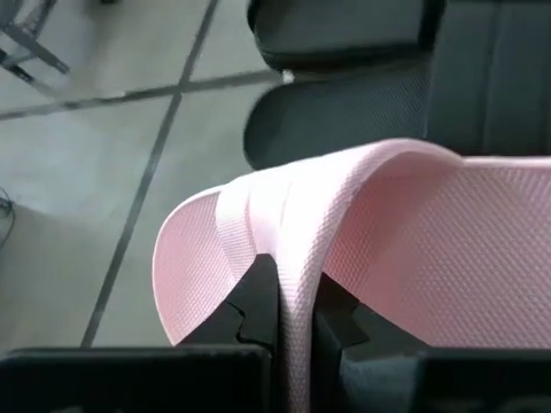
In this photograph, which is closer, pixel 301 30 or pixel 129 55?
pixel 301 30

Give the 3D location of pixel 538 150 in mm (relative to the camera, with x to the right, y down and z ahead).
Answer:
(101, -21, 149)

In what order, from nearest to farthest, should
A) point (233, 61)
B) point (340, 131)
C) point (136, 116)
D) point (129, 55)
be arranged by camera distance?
point (340, 131)
point (233, 61)
point (136, 116)
point (129, 55)

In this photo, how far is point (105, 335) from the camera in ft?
5.151

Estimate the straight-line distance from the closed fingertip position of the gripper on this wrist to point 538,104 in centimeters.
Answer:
12.4

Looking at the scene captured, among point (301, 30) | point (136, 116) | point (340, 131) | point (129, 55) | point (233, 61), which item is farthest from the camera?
point (129, 55)

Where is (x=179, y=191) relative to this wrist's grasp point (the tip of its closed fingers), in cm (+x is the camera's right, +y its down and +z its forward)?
(-43.8, -9.0, 155.0)

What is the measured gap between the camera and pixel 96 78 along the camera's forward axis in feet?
8.061

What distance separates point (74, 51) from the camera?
109.29 inches

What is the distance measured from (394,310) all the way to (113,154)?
2137mm

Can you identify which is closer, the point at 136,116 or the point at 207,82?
the point at 207,82

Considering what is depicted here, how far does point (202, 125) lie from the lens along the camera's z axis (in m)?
1.749

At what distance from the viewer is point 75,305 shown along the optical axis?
1735 mm

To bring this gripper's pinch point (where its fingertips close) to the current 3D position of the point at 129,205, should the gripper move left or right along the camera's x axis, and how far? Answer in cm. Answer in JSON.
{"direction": "left", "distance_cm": 72.8}

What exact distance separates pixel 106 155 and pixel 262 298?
7.300ft

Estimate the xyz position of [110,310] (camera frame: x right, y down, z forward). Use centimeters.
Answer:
(-73.6, 46.4, 160.8)

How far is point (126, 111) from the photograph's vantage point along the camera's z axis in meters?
2.120

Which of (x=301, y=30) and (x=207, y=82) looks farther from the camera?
(x=207, y=82)

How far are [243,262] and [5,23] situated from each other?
10.087 feet

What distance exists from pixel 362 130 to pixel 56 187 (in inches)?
95.40

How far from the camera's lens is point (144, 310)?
4.960ft

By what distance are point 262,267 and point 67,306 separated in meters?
2.013

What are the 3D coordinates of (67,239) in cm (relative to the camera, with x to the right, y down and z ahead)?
(-114.0, 17.9, 195.8)

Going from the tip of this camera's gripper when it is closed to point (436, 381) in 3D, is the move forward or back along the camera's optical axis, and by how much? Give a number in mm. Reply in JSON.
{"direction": "back", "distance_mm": 72}

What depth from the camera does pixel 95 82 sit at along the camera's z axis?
8.021 ft

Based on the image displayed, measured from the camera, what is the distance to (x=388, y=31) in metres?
0.228

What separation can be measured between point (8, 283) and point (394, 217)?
8.431 ft
